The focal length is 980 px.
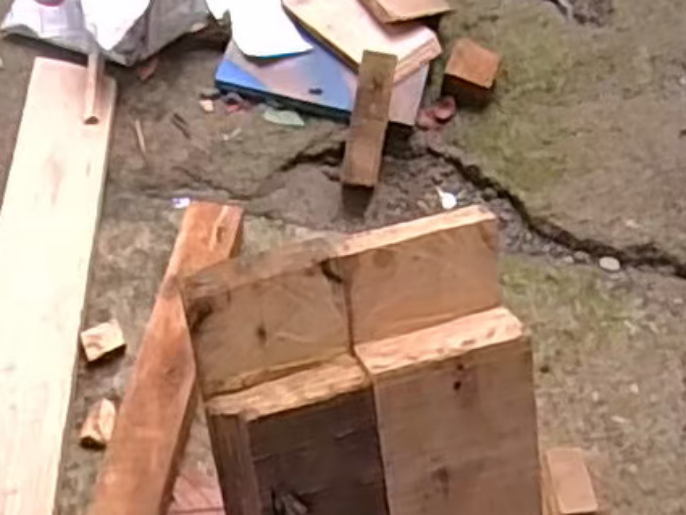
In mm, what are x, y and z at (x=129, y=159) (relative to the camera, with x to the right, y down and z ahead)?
(-242, -113, 1114)

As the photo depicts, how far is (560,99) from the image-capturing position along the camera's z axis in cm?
122.1

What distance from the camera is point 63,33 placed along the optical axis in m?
1.187

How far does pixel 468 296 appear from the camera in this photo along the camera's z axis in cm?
37.0

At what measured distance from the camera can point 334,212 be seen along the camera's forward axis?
113.6 centimetres

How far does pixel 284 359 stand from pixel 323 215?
0.782 meters

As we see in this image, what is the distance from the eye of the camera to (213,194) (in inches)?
43.86

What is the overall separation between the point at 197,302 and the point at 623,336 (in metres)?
0.769

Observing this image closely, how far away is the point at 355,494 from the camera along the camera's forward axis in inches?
14.26

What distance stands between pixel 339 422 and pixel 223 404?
0.135ft

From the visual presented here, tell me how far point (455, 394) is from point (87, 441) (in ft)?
2.113

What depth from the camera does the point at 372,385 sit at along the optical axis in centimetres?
34.7

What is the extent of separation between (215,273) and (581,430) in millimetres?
693

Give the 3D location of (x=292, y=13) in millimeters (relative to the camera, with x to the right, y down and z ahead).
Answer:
(-63, -307, 1214)

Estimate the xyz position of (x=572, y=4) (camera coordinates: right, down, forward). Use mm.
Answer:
(317, -351, 1326)

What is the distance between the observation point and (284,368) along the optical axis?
35.5 centimetres

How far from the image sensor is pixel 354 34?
1.213 m
